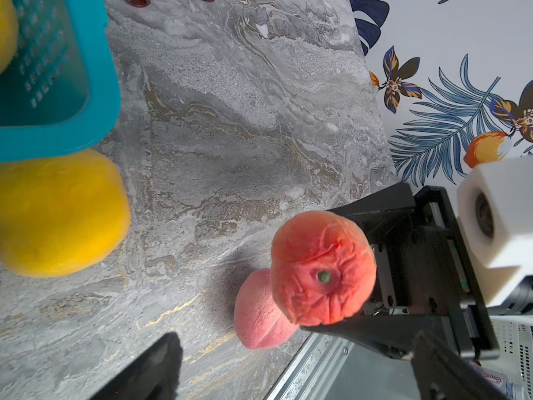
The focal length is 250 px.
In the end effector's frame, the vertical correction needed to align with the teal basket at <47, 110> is 0.069 m up.
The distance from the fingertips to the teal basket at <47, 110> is 0.207 m.
